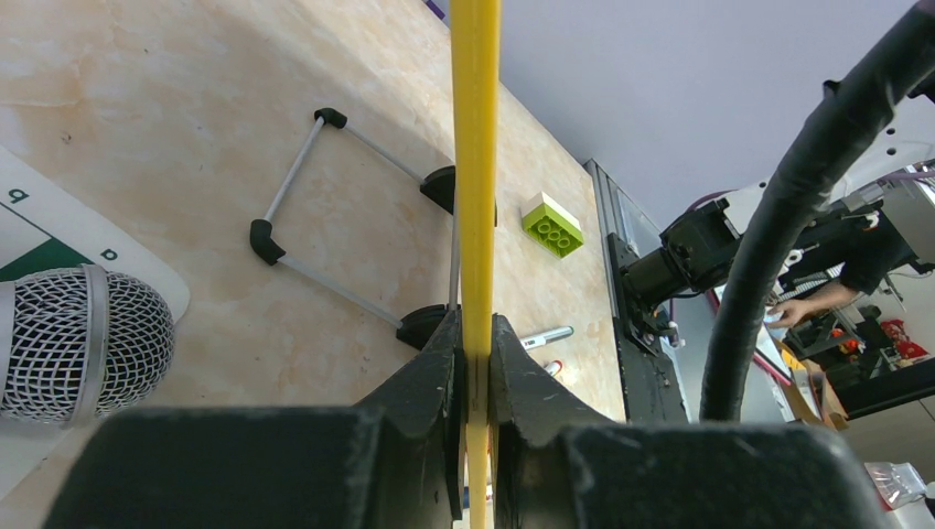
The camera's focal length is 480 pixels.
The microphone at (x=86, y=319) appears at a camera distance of 13.2 centimeters.
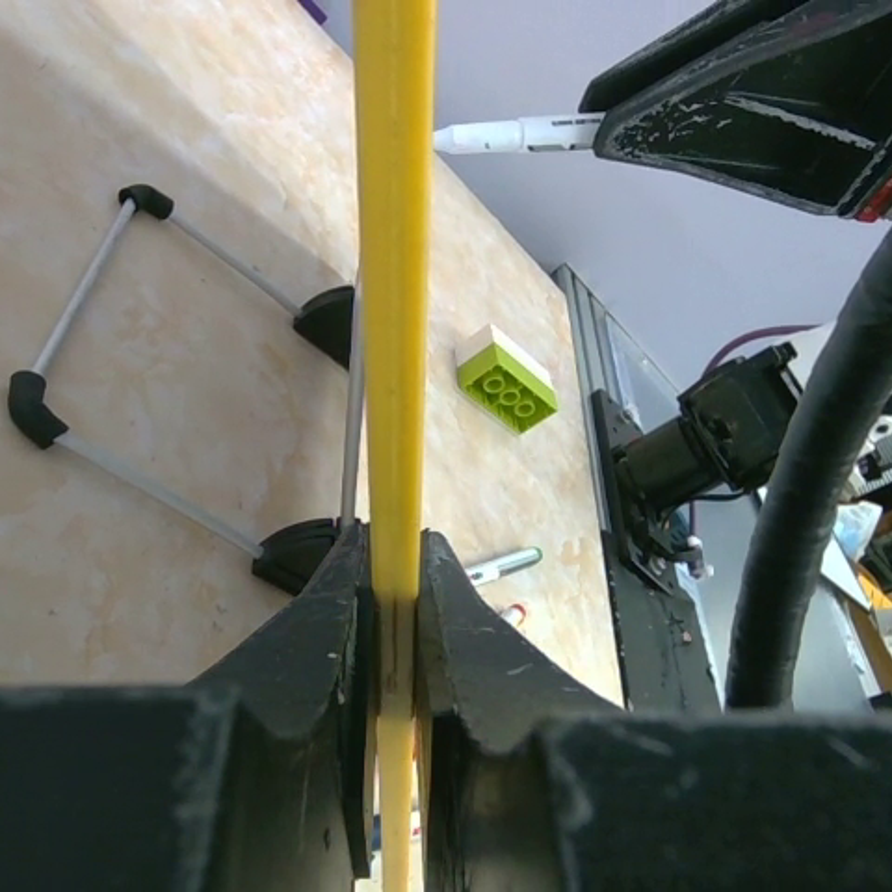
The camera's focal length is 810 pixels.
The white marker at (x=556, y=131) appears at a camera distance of 23.9 centimeters.
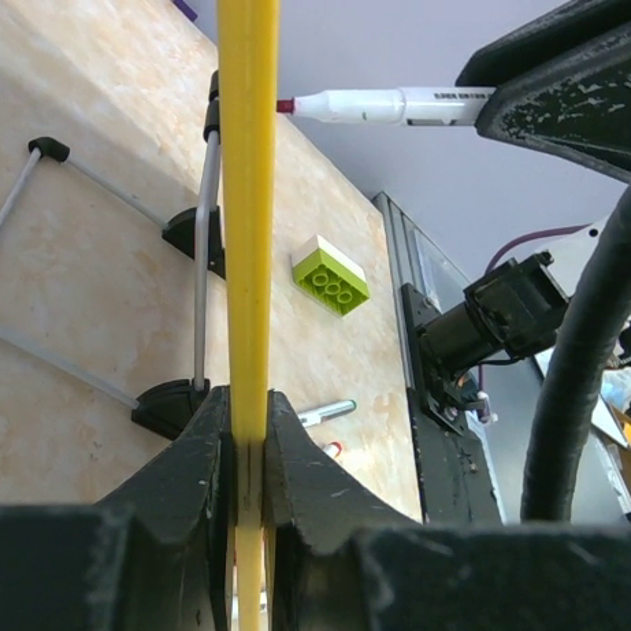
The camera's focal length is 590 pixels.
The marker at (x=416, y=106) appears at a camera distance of 16.0 centimeters.
